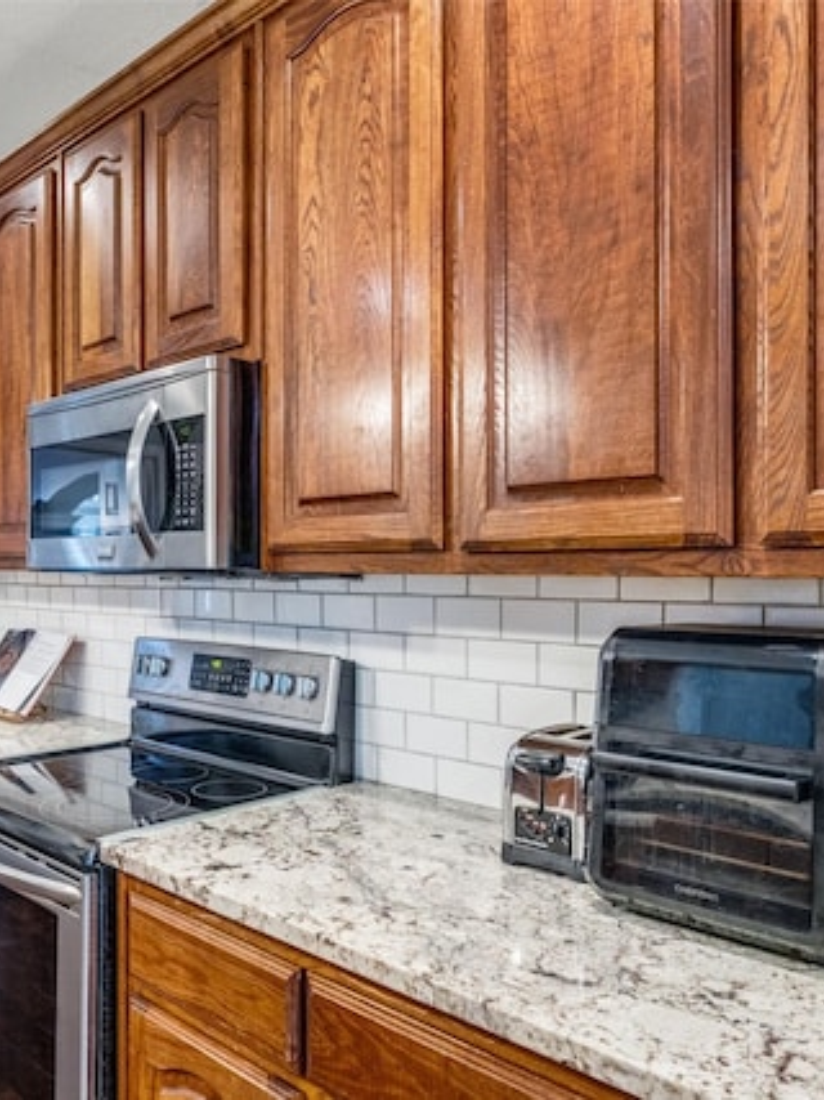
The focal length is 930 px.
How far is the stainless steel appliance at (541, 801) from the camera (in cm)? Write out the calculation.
Edge pixels: (557, 723), (549, 872)
Physical span ≈ 21.3 cm
Span in pixels = √((557 − 549)² + (872 − 723)²) = 149 px
Depth = focal length × physical span ÷ span in pixels = 930 × 21.3 ÷ 149 = 132.9 cm
